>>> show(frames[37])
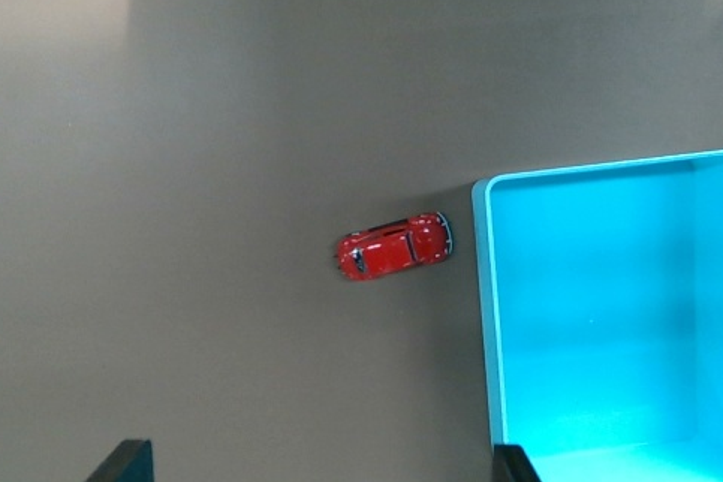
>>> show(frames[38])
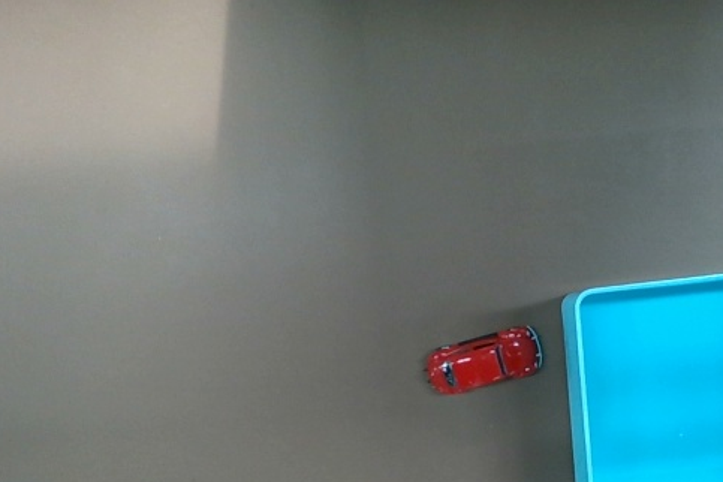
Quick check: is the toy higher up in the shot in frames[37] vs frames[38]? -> yes
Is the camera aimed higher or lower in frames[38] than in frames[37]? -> higher
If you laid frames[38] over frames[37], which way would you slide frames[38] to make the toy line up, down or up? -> up
